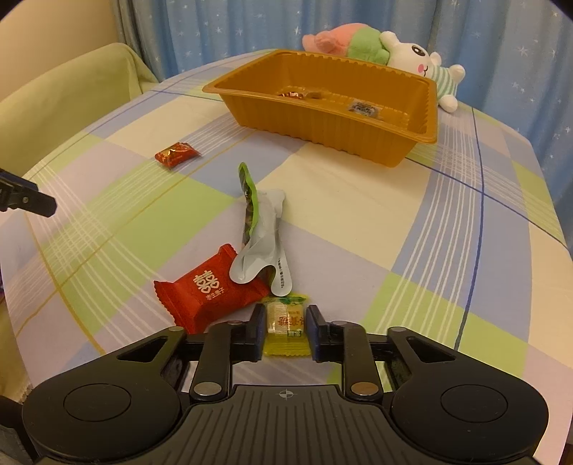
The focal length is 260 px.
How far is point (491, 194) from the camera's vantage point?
0.853 feet

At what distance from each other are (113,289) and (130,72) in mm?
1346

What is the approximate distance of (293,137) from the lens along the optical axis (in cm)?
31.1

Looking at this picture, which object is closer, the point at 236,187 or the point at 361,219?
the point at 361,219

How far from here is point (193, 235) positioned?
21.6cm

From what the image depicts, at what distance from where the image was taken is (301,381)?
147 millimetres

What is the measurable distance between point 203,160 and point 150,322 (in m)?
0.191

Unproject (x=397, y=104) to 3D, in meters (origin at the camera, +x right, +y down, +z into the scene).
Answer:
(0.176, -0.227, 0.354)

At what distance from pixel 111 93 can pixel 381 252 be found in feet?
4.614

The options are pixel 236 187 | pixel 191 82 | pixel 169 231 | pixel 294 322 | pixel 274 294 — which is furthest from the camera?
pixel 191 82

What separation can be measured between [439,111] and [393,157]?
11.41 inches

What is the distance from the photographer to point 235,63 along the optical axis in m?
0.555

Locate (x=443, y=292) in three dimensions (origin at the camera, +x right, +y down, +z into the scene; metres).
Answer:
(0.123, 0.035, 0.183)

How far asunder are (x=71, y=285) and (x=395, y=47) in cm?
62.1

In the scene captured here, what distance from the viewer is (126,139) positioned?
330 mm

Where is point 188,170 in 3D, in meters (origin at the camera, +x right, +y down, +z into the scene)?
(-0.107, -0.084, 0.272)

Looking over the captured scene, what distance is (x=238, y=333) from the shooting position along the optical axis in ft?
0.306

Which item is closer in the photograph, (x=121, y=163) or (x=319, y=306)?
(x=319, y=306)

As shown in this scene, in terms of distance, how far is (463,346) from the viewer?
15.5 cm

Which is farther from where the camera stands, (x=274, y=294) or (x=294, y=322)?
(x=274, y=294)

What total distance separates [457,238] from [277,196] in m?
0.175

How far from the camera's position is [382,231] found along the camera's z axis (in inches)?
8.72

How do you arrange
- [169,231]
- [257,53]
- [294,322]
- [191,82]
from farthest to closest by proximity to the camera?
[257,53], [191,82], [169,231], [294,322]
